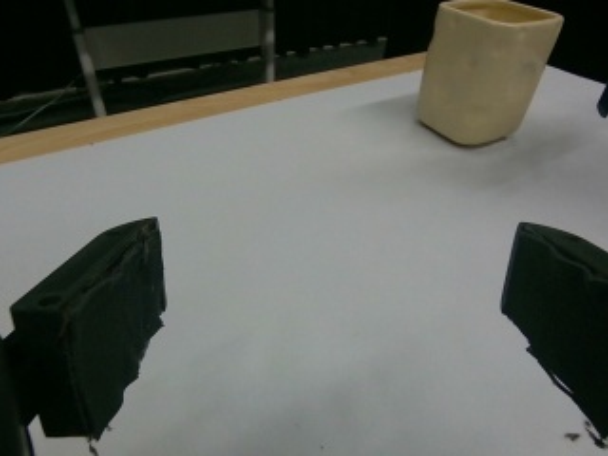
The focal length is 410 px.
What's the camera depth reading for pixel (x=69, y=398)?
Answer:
64 mm
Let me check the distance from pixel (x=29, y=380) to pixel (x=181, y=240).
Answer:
218 mm
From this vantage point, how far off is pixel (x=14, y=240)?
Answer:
269 mm
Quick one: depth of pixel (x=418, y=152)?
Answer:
384 mm
